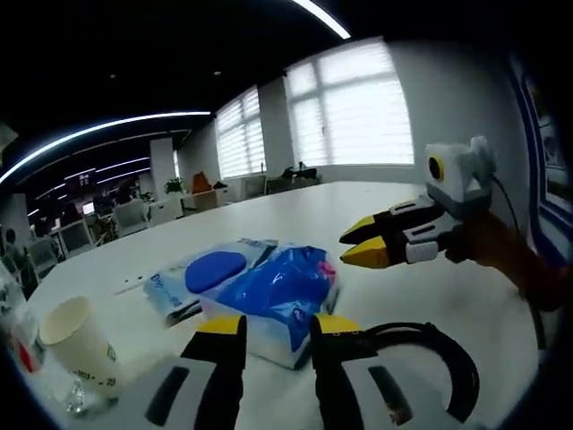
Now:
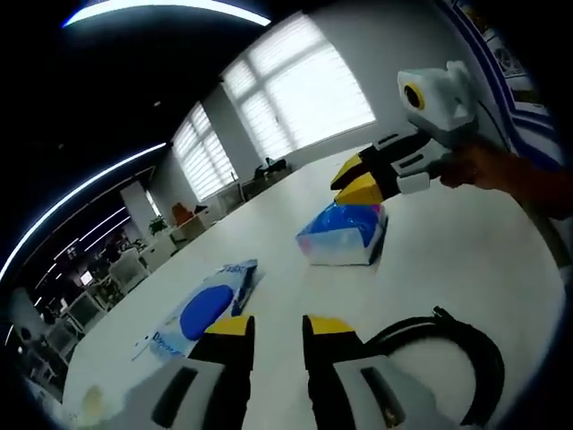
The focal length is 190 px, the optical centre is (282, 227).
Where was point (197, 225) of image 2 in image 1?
[212, 199]
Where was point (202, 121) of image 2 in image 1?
[252, 105]
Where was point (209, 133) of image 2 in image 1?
[255, 119]
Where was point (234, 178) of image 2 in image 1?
[262, 169]
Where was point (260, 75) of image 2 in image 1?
[322, 83]
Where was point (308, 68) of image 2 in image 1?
[368, 93]
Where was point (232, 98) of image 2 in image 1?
[288, 95]
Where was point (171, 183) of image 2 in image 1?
[201, 151]
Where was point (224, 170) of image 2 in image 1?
[255, 158]
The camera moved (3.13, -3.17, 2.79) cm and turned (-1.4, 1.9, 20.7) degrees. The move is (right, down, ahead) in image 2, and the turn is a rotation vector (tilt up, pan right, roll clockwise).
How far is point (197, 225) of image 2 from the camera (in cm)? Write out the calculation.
Match in image 1: (212, 199)
Lens distortion: too large to triangulate
Depth by eye: about 302.2 cm
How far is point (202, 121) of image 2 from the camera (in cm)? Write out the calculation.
Match in image 1: (252, 105)
Lens distortion: too large to triangulate
Depth by eye: about 314.3 cm
